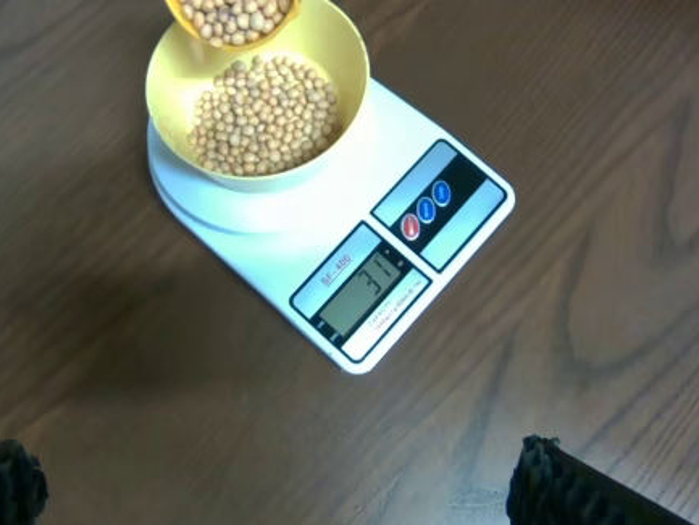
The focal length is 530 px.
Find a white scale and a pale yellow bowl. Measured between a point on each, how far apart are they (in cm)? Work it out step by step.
White scale: pixel (349, 244), depth ≈ 31.3 cm
Pale yellow bowl: pixel (320, 41), depth ≈ 30.4 cm
Difference across the image ≈ 11.9 cm
Depth difference = 31.3 − 30.4 = 0.9 cm
Straight-line distance = √(difference across the image² + depth difference²) = √(11.9² + 0.9²) = 11.9 cm
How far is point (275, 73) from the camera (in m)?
0.320
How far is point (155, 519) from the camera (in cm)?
30.3
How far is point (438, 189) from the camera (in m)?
0.319
